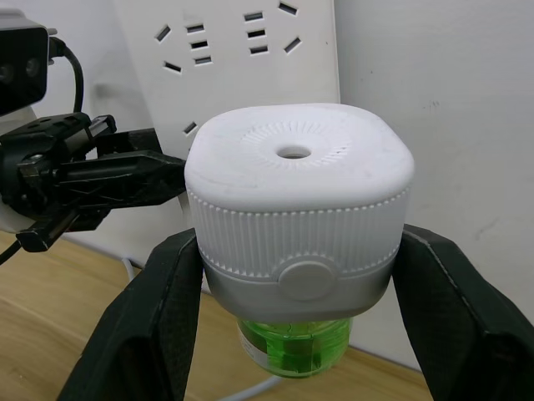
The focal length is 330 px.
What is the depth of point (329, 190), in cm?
6.9
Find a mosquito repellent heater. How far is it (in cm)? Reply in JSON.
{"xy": [299, 205], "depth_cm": 6.8}
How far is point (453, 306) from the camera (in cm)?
6.5
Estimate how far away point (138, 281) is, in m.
0.071
